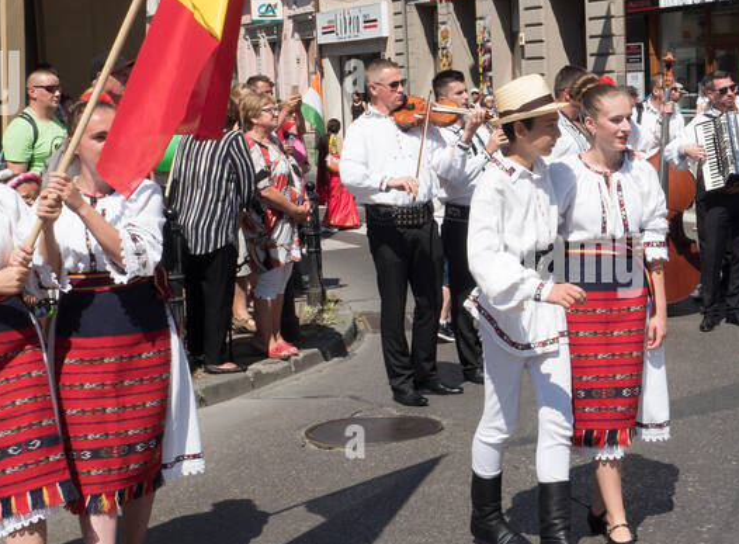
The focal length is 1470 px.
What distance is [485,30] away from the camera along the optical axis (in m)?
34.8

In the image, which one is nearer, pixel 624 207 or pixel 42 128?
pixel 624 207

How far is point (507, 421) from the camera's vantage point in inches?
243

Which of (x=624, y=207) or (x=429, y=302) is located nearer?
(x=624, y=207)

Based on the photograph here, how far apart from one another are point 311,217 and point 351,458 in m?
4.40

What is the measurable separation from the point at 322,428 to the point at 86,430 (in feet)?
11.1

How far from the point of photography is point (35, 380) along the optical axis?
532 cm

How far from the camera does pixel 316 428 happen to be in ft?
28.7

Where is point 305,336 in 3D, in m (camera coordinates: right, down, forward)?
(-0.49, 0.51, 11.66)

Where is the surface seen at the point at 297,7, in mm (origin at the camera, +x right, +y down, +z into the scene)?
(-2259, -8486, 48396)

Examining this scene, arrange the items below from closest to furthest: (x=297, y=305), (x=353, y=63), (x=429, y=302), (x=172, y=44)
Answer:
(x=172, y=44) → (x=429, y=302) → (x=297, y=305) → (x=353, y=63)

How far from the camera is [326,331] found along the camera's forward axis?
11869mm

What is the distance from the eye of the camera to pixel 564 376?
5863 mm

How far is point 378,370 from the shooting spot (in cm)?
1060

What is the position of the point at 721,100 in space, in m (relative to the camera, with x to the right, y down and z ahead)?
(2.97, -1.46, 12.23)

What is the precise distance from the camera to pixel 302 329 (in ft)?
39.3

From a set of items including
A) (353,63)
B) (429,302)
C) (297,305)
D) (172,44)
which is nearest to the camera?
(172,44)

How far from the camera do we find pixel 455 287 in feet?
33.7

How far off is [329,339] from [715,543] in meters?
5.99

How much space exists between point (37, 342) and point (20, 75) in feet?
29.6

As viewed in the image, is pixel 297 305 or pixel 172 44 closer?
pixel 172 44

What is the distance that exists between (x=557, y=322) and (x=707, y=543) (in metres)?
1.10

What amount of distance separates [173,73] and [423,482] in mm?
2791
